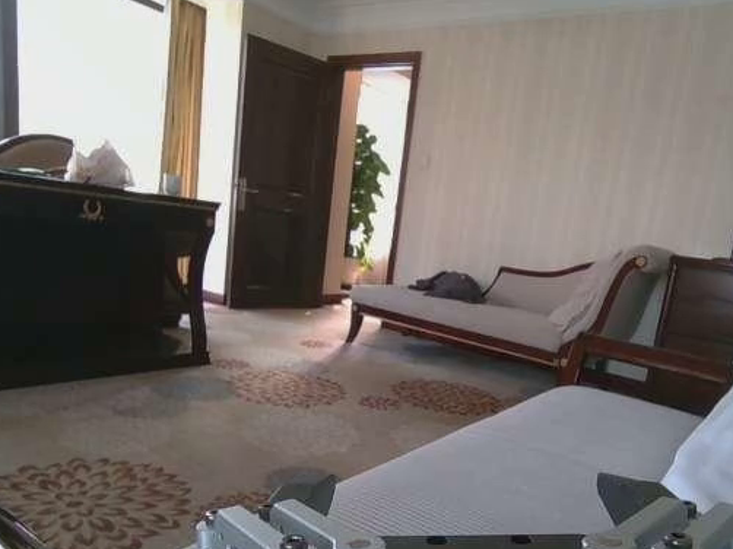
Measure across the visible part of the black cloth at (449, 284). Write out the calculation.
Real size ≈ 45.9 cm
Edge pixels: (419, 280), (481, 290)
Size in pixels = √((481 - 419)² + (290 - 280)²) = 63 px
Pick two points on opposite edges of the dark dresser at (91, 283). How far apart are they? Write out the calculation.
Real size ≈ 79.4 cm
Edge pixels: (91, 186), (91, 375)
Size in pixels = 375 - 186 = 189 px
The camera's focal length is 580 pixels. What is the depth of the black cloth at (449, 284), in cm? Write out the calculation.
Depth = focal length × real size / size in pixels = 580 × 45.9 / 63 = 422.6 cm
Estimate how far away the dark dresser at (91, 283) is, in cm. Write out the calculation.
Depth = focal length × real size / size in pixels = 580 × 79.4 / 189 = 243.7 cm
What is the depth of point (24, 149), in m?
3.38
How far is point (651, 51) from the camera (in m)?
3.40
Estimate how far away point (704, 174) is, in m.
3.32
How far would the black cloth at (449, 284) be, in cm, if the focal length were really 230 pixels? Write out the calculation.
Depth = focal length × real size / size in pixels = 230 × 45.9 / 63 = 167.6 cm
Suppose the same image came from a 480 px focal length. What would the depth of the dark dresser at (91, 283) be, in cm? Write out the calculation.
Depth = focal length × real size / size in pixels = 480 × 79.4 / 189 = 201.7 cm
